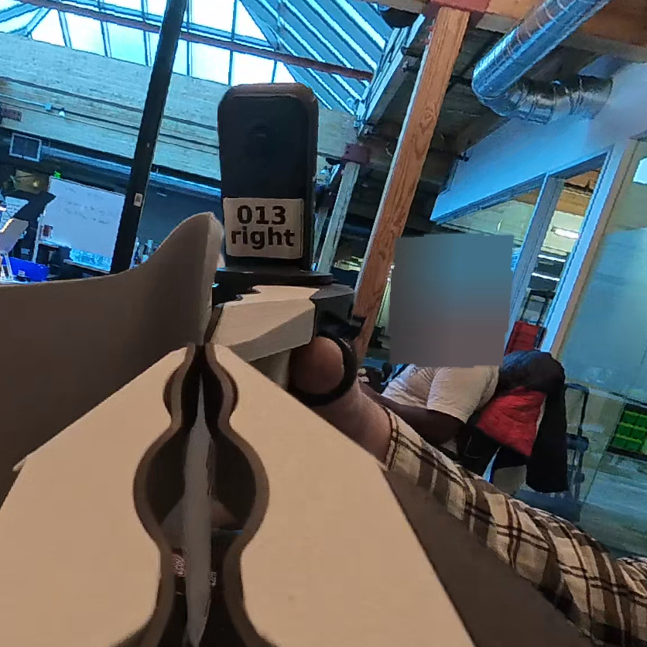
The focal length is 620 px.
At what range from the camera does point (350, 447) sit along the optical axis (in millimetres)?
100

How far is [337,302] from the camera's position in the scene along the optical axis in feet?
0.80

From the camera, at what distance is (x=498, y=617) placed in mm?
73

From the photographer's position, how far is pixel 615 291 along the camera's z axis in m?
4.14

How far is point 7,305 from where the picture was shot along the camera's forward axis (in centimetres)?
13.4

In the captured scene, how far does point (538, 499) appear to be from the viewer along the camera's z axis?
3951mm

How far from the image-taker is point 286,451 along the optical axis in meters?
0.10
